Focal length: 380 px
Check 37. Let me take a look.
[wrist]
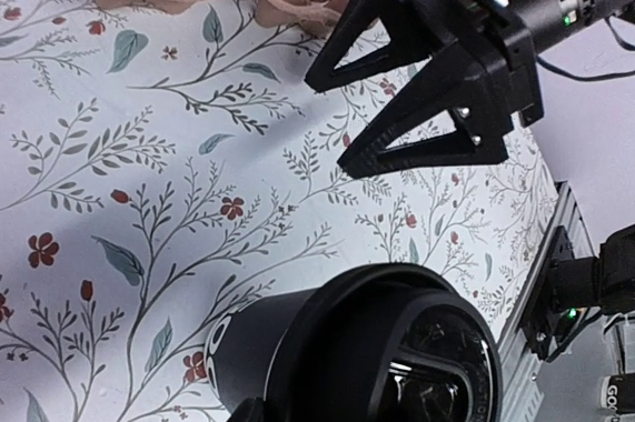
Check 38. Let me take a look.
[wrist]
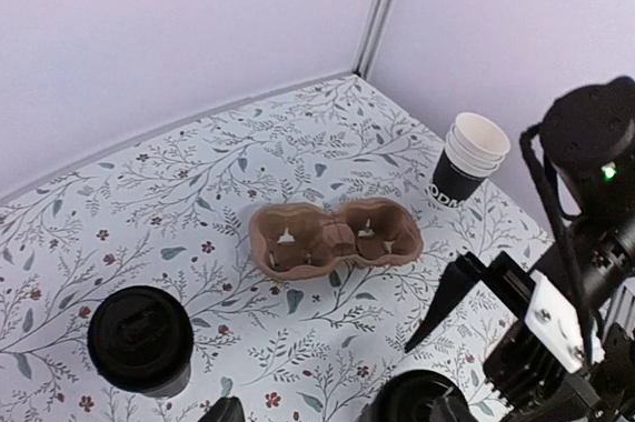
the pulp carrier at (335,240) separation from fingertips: 354mm.
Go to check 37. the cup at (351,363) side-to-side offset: Right: 3mm.
